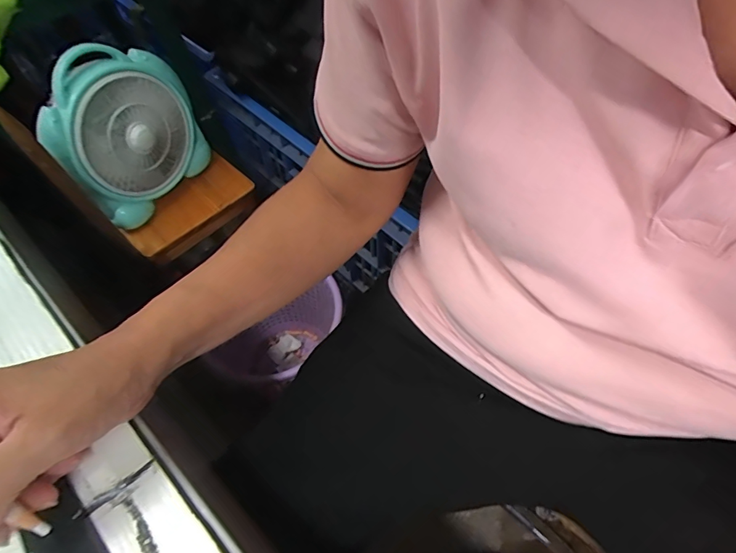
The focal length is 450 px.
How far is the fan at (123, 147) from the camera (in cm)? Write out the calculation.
Edges: (61, 54), (179, 182)
Real size ≈ 27.4 cm
Size in pixels = √((179 − 61)² + (182 − 54)²) = 174 px
Distance = focal length × real size / size in pixels = 450 × 27.4 / 174 = 70.9 cm
